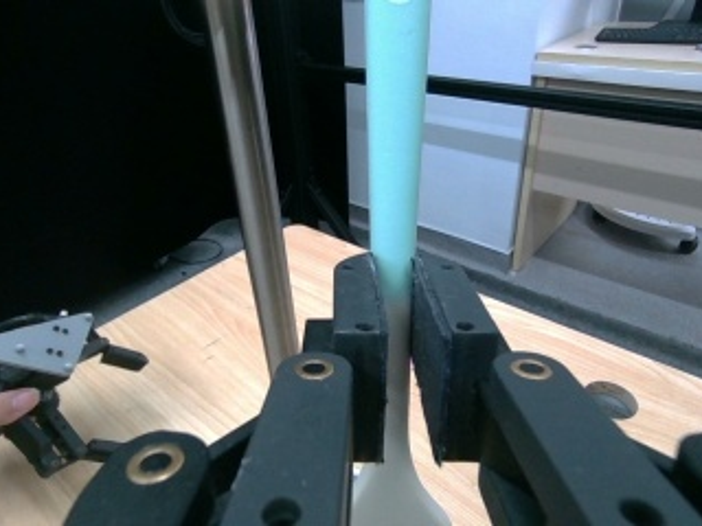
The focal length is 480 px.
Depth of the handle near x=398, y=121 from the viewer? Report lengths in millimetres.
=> Around 85 millimetres.
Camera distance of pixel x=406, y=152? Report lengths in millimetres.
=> Approximately 89 millimetres.
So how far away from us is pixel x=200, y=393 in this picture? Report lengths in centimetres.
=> Pixel x=200, y=393 sits about 52.1 centimetres away.
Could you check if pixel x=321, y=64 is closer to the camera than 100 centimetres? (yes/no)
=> No
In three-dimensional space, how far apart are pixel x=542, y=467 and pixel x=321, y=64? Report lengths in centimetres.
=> ~157.9 centimetres
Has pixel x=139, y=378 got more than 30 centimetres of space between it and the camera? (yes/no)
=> Yes
